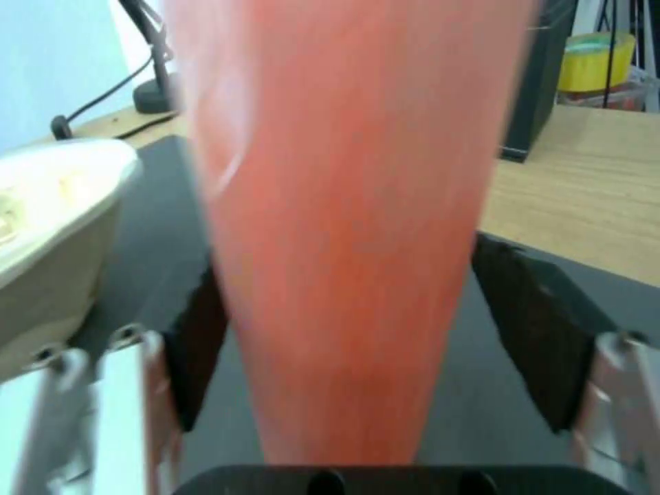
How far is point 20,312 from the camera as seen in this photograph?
0.169 metres

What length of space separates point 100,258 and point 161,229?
8.4 cm

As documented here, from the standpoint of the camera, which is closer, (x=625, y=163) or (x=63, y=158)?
(x=63, y=158)

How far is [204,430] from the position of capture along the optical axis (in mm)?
146

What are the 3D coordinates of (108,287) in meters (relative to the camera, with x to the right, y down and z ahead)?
(-0.157, 0.021, 0.235)

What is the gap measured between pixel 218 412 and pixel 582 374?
137 millimetres

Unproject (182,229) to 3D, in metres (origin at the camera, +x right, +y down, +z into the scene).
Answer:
(-0.124, -0.011, 0.280)

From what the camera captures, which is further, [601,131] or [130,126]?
[130,126]

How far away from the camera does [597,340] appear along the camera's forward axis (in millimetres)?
80

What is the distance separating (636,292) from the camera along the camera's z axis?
0.598 feet

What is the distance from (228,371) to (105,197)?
101mm

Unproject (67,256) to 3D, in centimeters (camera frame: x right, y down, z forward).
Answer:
(-14.1, 0.4, 17.7)

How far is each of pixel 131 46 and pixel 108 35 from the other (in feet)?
0.229

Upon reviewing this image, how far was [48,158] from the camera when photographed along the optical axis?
0.219 m

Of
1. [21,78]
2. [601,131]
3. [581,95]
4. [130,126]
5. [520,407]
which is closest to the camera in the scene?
[520,407]

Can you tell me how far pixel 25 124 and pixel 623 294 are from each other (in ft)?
3.981

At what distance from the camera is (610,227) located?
22.5 centimetres

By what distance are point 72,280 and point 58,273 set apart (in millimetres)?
11

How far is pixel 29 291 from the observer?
6.58 inches

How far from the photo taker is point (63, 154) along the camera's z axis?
22.4 cm

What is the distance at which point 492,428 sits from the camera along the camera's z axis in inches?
5.55

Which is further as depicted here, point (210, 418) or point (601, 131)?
point (601, 131)

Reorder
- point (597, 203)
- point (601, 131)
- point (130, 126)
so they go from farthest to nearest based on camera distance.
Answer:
point (130, 126) > point (601, 131) > point (597, 203)
